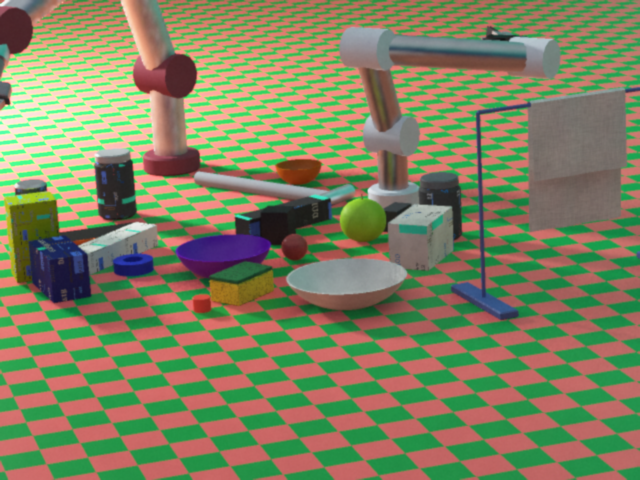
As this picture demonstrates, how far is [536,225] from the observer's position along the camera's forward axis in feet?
9.51

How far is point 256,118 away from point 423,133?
0.42 meters

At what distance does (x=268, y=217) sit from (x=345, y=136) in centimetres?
78.8

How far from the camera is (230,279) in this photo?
2.94 m

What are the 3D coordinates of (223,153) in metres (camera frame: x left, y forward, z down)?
(0.193, 3.907, -0.173)

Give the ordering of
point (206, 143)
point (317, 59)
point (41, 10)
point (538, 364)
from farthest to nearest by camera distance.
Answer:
point (317, 59)
point (206, 143)
point (41, 10)
point (538, 364)

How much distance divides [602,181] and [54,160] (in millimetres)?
1390

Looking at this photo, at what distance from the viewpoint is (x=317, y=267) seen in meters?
2.99

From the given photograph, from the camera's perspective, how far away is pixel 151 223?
11.233 feet

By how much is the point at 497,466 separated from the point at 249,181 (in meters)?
1.38

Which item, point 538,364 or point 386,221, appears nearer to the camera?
point 538,364

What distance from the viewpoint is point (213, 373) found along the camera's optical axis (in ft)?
8.72

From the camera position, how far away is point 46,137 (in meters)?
4.14

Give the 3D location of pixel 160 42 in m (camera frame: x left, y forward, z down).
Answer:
(0.301, 3.684, -0.373)

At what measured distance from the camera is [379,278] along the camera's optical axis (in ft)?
9.77

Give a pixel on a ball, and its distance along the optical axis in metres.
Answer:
(294, 247), 3.133 metres

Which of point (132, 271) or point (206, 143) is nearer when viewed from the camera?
point (132, 271)

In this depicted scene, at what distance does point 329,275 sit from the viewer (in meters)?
3.00

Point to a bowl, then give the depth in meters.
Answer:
(347,282), 2.990 meters
